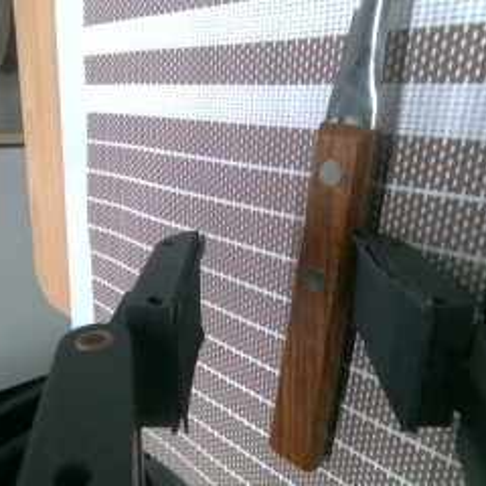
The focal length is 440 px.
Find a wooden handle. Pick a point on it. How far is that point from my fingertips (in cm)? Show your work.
Where the fingertips would meet: at (272, 272), depth ≈ 11.4 cm
Wooden handle: at (337, 187), depth ≈ 9.1 cm
Ahead = object depth − fingertip depth = 9.1 − 11.4 = -2.3 cm
Right of the fingertips ≈ 1.1 cm
Down from the fingertips ≈ -1.9 cm
Total distance = √(ahead² + right² + down²) = √((-2.3)² + 1.1² + (-1.9)²) = 3.2 cm
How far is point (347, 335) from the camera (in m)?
0.110
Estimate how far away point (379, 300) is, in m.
0.081
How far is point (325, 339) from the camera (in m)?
0.097
